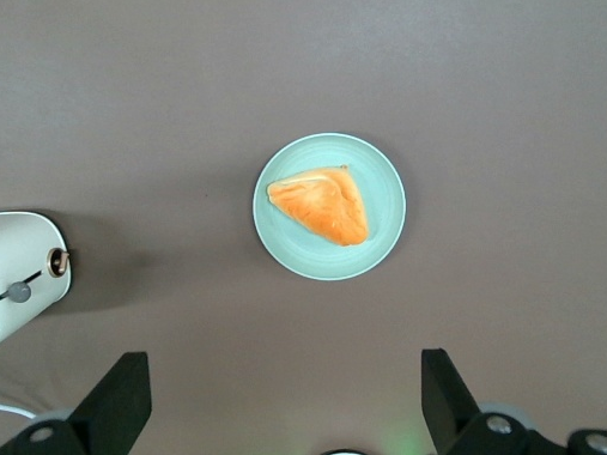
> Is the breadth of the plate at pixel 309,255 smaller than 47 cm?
Yes.
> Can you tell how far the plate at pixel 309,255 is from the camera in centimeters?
62.8 cm.
